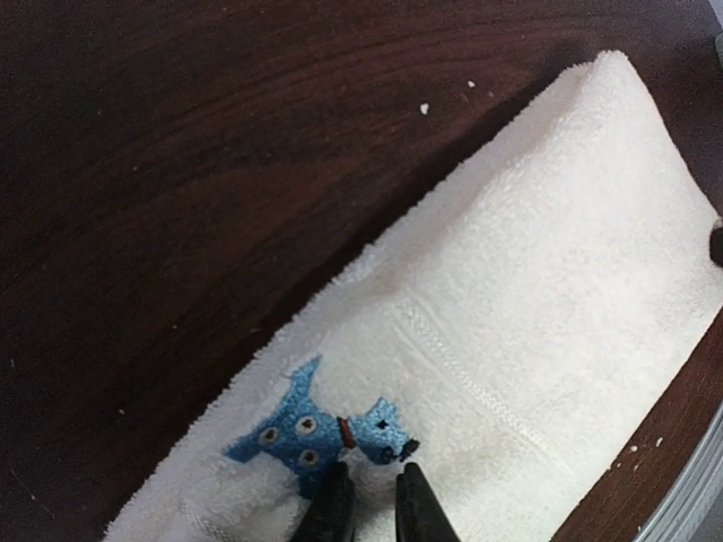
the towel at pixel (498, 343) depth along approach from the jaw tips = 2.0 cm
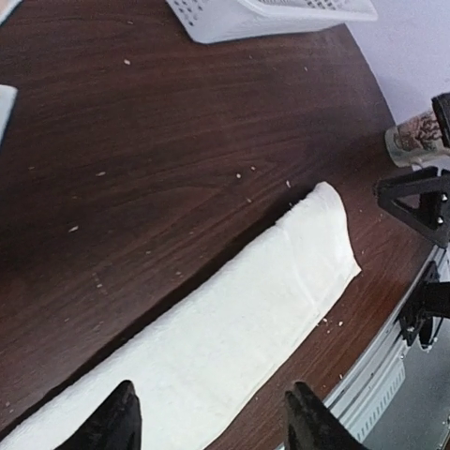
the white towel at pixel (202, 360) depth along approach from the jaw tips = 11.7 cm
